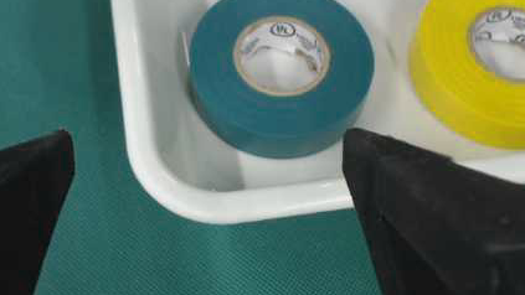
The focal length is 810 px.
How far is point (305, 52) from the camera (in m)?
0.326
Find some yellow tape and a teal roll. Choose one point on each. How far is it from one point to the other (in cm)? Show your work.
Yellow tape: at (494, 110), depth ≈ 29.9 cm
Teal roll: at (268, 120), depth ≈ 29.7 cm
Difference across the image ≈ 8.4 cm
Depth difference = 29.9 - 29.7 = 0.2 cm
Distance = sqrt(difference across the image^2 + depth difference^2) = sqrt(8.4^2 + 0.2^2) = 8.4 cm
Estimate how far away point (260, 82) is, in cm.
32.3
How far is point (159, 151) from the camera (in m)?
0.267
